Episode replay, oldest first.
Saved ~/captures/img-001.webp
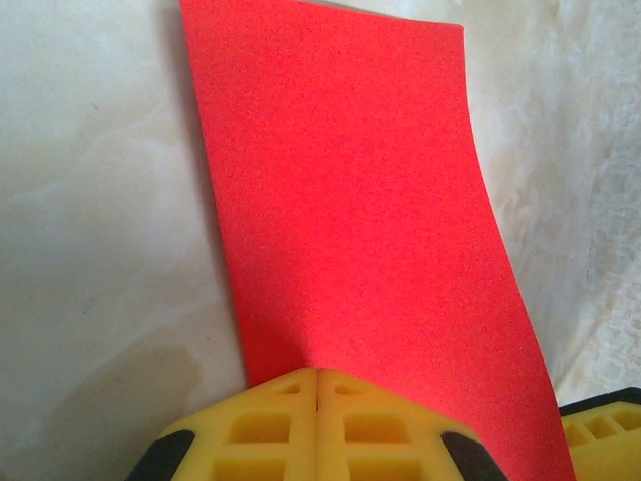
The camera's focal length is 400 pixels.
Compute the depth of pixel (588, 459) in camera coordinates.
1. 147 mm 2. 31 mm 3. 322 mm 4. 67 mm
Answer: 1
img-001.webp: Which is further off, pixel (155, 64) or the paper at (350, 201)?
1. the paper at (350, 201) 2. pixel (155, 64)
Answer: 1
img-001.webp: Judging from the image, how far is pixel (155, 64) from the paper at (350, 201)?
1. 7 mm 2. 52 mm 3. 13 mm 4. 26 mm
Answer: 2
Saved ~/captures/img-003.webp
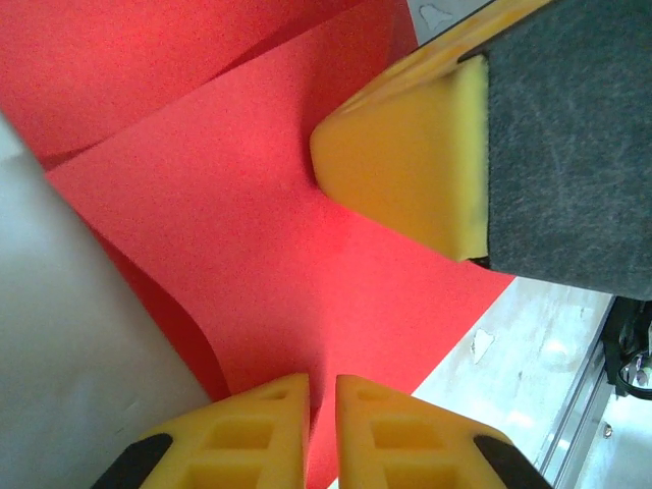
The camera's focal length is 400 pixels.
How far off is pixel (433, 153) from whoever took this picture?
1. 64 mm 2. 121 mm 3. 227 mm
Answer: 1
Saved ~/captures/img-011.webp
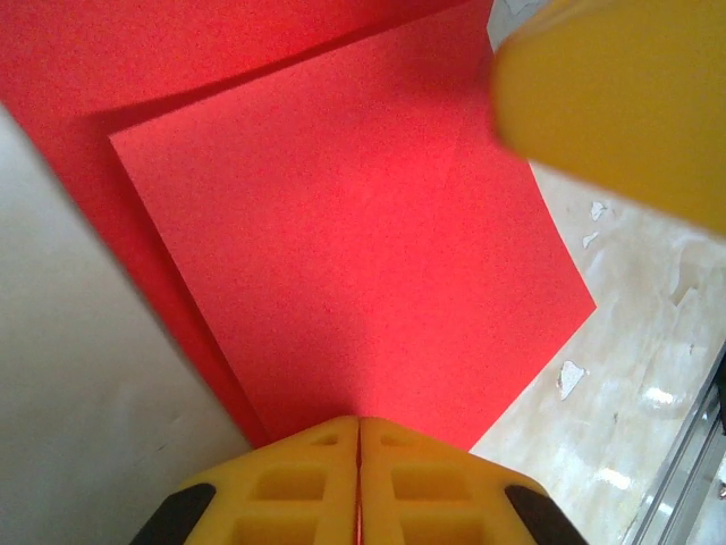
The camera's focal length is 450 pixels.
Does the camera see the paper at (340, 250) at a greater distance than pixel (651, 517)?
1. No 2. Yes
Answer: 1
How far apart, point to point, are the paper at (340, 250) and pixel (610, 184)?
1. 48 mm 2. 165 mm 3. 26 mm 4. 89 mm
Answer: 1
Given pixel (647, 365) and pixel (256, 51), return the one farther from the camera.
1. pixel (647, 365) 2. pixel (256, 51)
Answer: 1
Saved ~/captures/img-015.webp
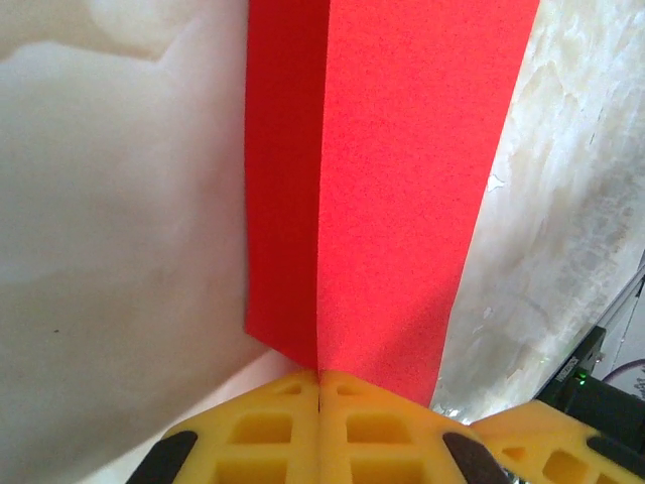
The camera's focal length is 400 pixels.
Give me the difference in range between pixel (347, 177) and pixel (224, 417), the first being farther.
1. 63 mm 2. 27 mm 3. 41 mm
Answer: 2
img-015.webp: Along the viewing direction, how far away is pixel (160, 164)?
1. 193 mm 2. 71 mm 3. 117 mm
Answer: 2
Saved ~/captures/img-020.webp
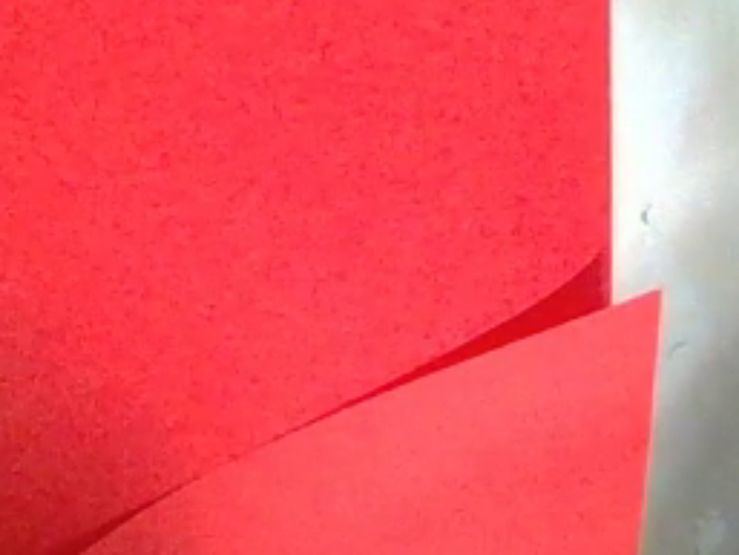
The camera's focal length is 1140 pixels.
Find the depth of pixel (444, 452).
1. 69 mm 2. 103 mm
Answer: 2
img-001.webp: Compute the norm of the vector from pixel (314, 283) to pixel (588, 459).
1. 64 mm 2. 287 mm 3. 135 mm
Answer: 3
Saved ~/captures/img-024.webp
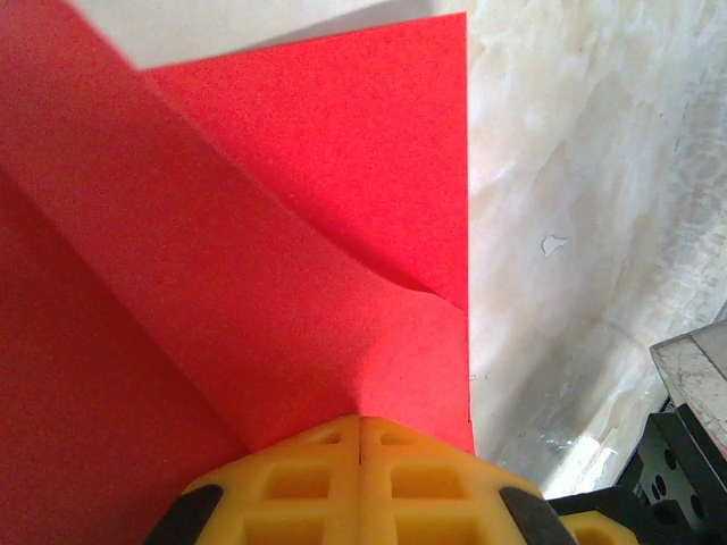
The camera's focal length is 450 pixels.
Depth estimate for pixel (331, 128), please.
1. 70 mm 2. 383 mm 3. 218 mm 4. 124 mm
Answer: 1
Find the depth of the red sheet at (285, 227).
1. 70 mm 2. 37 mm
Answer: 1
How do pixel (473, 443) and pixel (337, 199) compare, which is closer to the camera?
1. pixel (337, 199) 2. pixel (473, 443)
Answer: 1
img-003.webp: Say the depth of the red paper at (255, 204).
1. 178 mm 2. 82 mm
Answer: 2
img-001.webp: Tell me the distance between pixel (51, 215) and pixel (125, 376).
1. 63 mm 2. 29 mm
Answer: 2
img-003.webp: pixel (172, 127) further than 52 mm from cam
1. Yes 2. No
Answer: 1
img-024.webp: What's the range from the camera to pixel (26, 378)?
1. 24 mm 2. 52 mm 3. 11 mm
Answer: 2
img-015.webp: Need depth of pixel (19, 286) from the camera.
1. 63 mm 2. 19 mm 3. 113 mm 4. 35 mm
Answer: 1
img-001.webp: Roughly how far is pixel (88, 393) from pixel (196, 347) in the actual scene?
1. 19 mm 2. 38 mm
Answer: 1
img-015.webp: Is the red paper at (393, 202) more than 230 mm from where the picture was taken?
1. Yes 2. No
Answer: 2
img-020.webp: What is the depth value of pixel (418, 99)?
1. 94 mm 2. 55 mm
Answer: 1
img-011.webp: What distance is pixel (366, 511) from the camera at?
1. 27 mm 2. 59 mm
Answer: 2
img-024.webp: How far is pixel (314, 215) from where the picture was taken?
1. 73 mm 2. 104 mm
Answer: 1
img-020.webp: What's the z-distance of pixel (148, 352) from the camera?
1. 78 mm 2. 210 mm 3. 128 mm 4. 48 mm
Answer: 1
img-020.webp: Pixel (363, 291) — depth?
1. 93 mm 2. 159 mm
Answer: 1
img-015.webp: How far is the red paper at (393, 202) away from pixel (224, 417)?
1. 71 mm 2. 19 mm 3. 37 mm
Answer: 1
